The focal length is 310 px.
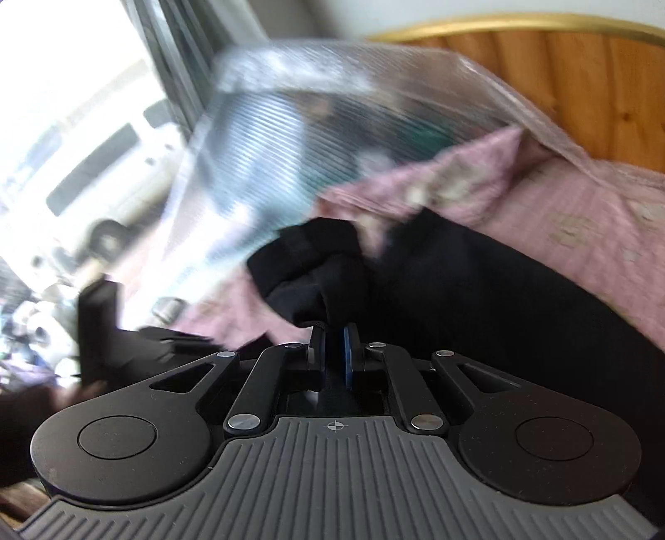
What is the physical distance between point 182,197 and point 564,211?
739 mm

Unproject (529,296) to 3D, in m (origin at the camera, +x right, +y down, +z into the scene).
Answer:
(0.179, 0.032, 0.251)

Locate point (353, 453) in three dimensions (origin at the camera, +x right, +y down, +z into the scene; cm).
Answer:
(0.3, 3.5, 4.9)

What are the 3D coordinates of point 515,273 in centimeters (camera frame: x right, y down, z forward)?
(17.5, 1.1, 27.2)

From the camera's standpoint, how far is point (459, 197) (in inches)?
14.58

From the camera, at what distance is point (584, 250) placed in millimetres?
254

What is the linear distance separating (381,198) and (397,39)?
0.291 m

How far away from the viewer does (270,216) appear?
0.568m

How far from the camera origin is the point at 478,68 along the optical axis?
0.355 m

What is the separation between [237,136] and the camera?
62.3cm

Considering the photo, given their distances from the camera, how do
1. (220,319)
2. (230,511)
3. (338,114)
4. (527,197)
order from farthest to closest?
(338,114)
(220,319)
(527,197)
(230,511)

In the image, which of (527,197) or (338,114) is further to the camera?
(338,114)

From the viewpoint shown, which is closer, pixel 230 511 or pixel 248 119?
pixel 230 511

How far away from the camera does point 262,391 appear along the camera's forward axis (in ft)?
0.224

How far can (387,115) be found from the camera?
528 mm

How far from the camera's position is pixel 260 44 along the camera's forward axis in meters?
0.534

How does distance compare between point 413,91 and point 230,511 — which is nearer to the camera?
point 230,511

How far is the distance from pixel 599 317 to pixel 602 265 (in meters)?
0.065

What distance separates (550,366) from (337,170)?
0.485 meters

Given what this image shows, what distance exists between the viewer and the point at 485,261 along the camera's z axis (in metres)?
0.297

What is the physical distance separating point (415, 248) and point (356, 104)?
0.339 meters

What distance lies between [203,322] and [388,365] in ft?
1.338

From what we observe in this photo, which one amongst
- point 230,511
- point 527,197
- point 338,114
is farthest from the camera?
point 338,114
